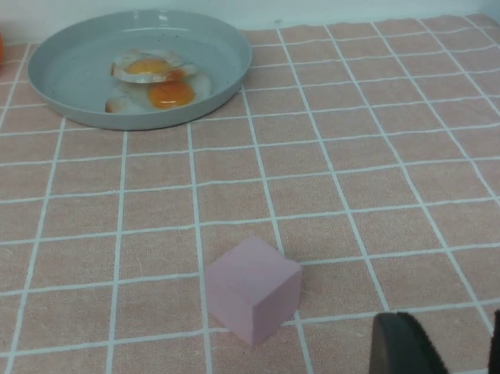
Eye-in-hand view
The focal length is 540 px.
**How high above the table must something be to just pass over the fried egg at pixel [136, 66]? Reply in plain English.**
It reaches 0.023 meters.

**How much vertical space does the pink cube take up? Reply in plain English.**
It's 0.036 meters tall.

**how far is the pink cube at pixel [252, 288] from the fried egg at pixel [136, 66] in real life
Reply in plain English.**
Roughly 0.260 meters in a straight line.

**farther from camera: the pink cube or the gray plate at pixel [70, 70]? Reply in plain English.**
The farther one is the gray plate.

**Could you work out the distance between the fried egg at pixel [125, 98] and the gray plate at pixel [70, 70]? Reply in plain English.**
~0.076 meters

